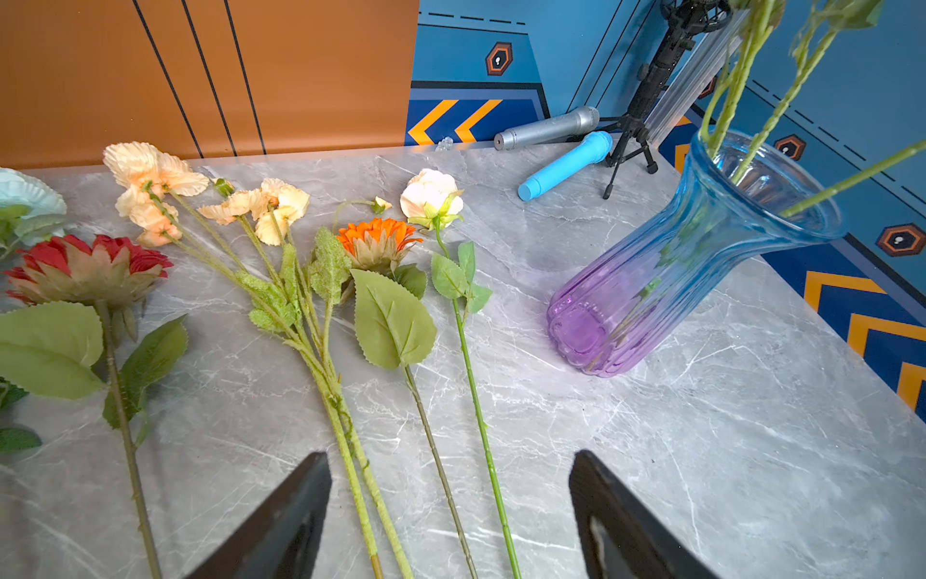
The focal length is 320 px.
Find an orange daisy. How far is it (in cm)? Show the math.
Location: (377, 240)
Opposite edges: (351, 260), (408, 225)
Size in the image = √((408 - 351)² + (260 - 225)²) = 67 px
Physical size ≈ 6.3 cm
Depth = focal length · physical size / size in the image = 320 · 6.3 / 67 = 30.1 cm
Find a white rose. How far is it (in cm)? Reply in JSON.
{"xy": [430, 193], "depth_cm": 38.5}
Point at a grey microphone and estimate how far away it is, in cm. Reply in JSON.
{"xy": [546, 128], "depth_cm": 56.7}
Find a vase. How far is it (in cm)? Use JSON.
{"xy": [651, 291], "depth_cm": 26.8}
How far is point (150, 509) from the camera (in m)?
0.224
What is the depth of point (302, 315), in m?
0.311
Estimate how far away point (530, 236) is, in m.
0.456
